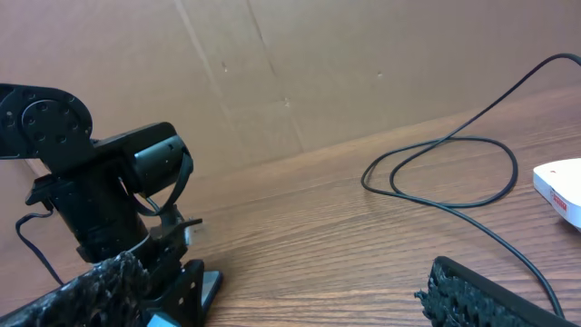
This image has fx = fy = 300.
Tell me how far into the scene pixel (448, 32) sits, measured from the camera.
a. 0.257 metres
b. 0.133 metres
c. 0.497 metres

c. 0.497 metres

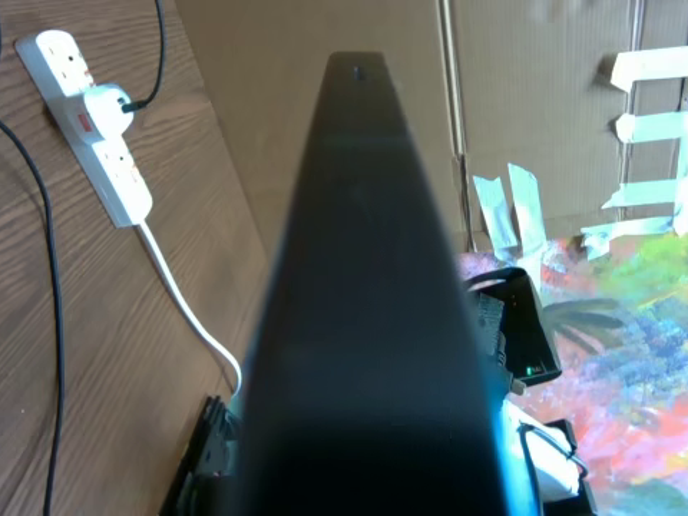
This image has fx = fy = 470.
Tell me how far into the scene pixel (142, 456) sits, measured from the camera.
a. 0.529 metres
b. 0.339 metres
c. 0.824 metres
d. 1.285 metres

a. 0.529 metres

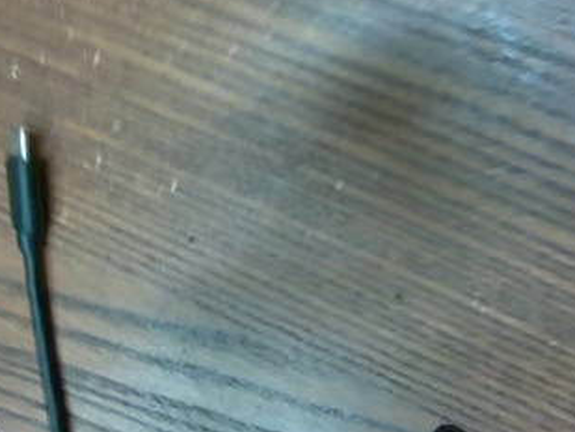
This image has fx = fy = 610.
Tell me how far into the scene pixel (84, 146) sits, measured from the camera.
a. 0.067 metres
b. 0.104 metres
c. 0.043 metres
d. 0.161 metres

d. 0.161 metres

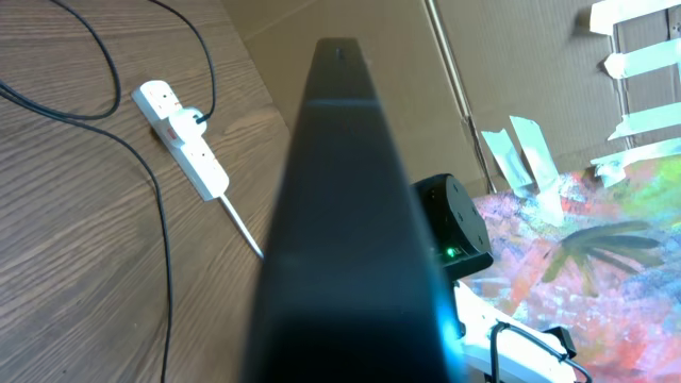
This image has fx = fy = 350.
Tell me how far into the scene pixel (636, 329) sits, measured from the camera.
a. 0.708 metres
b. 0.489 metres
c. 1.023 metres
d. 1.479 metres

c. 1.023 metres

